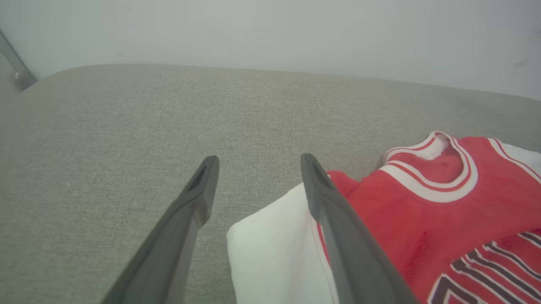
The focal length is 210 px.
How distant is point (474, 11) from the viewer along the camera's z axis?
18.02 inches

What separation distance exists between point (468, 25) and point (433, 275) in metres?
0.64

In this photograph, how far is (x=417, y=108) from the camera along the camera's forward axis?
1.020ft

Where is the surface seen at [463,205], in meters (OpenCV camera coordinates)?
(0.168, 0.053, 0.169)

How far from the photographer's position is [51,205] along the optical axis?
0.16 m

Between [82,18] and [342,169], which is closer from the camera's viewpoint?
[342,169]

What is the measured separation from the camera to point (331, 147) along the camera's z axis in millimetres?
231

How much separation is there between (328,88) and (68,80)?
0.41 metres

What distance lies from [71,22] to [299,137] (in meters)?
0.61

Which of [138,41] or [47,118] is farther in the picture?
[138,41]

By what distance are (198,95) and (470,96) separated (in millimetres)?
495

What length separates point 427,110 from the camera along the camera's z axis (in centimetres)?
31.0

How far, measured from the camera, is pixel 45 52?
49.8 cm

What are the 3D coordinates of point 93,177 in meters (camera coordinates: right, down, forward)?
(-0.160, 0.030, 0.183)

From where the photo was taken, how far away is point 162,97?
0.910ft

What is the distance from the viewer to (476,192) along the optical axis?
179mm

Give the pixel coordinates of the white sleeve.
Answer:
(270,253)

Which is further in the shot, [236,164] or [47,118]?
[47,118]
